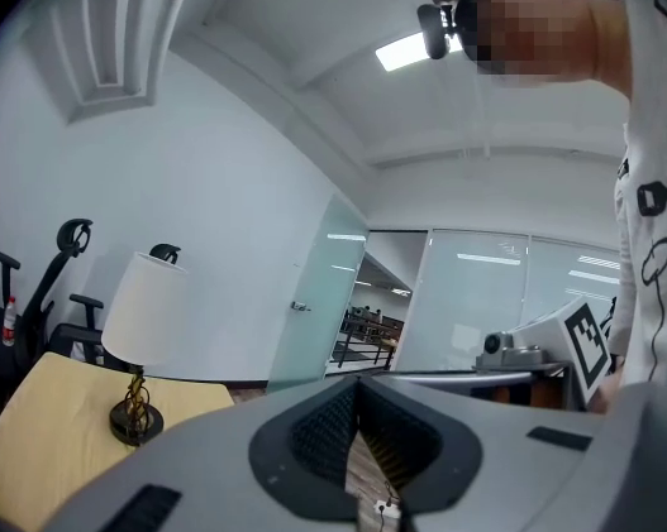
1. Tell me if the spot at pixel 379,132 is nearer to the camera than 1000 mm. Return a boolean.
False
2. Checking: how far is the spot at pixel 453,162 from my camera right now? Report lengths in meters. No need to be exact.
~2.17 m
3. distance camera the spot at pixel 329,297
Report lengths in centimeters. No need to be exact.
~228 cm
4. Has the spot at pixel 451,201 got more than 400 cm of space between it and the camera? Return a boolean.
False
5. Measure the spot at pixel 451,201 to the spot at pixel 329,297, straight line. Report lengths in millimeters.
~1916 mm
